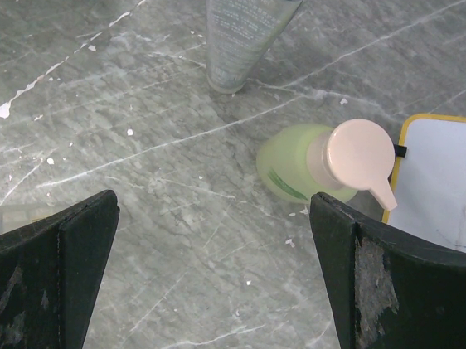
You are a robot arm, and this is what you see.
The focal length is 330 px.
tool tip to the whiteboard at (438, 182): 0.318 metres.
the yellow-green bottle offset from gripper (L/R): Right by 0.067 metres.
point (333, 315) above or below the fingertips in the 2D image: Below.
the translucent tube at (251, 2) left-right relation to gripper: Right.
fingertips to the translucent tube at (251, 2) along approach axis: 0.154 metres.
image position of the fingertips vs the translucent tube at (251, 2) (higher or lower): Lower.
